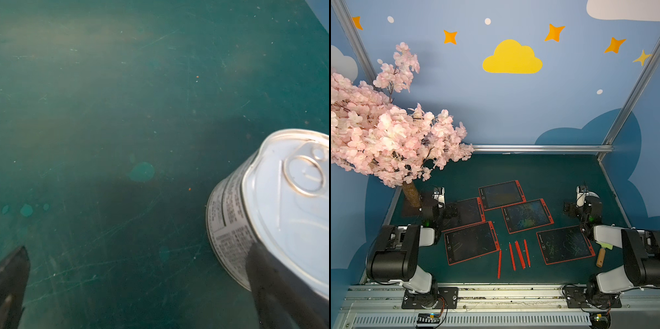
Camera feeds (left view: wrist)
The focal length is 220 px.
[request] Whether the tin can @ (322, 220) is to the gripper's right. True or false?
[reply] True
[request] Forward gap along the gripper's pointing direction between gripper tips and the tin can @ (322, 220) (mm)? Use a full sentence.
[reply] The along-axis distance from the fingertips to the tin can @ (322, 220) works out to 14 mm.
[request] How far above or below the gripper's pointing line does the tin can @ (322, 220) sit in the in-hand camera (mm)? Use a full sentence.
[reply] In the eye-in-hand camera, the up/down gap between the gripper's aim and the tin can @ (322, 220) is 8 mm up.
